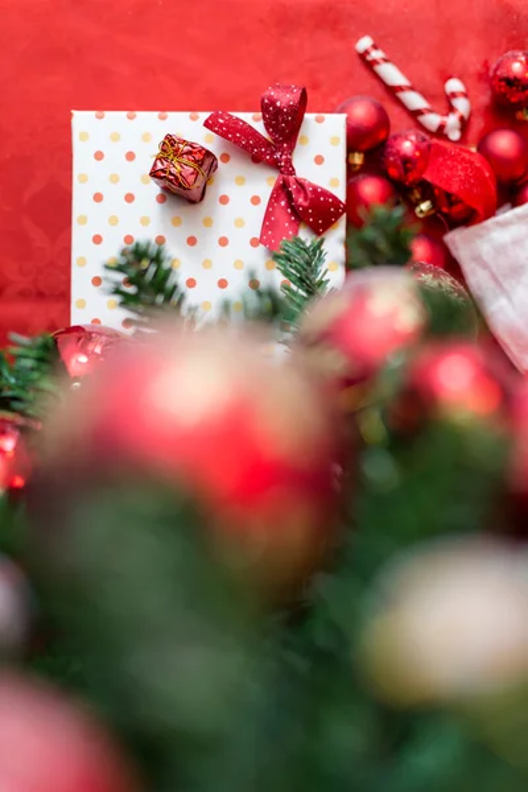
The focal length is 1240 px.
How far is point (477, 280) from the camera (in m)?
0.738
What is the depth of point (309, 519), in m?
0.331
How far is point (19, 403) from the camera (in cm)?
37.4
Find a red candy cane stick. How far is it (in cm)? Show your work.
Location: (413, 95)
Endpoints: (355, 46), (462, 124)
Size in the image = sqrt((462 - 355)**2 + (124 - 46)**2) = 132 px
True size ~ 8.0 cm
Distance from the camera = focal length * true size / size in the image = 1240 * 8.0 / 132 = 75.2 cm
